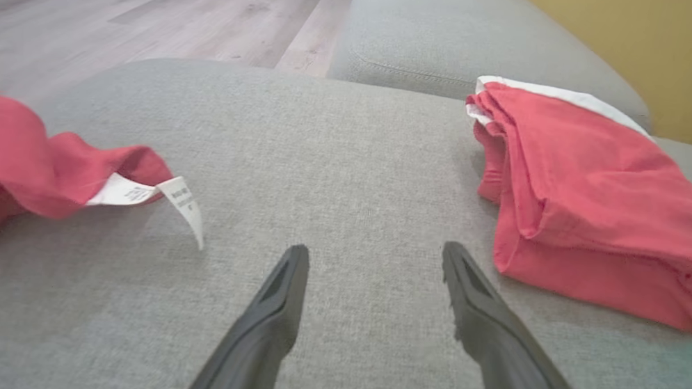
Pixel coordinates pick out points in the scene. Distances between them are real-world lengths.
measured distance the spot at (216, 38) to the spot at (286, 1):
29 in
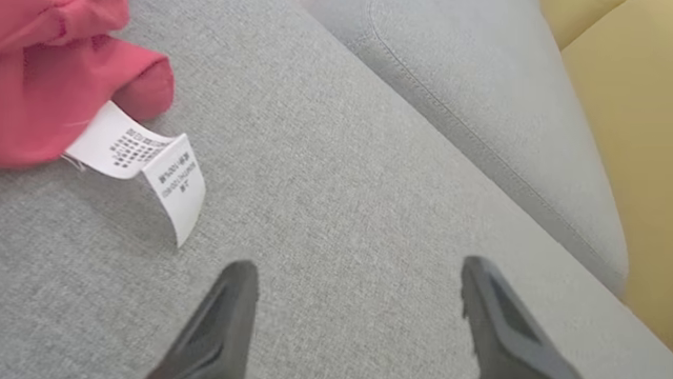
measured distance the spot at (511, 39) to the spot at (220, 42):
27 in
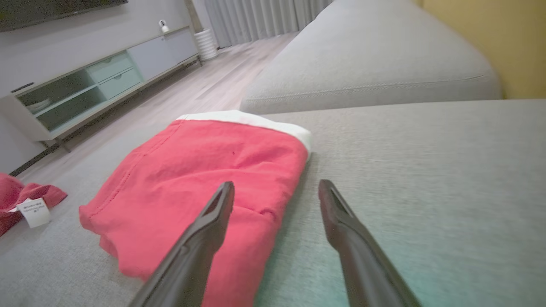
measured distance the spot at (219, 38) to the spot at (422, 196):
168 in
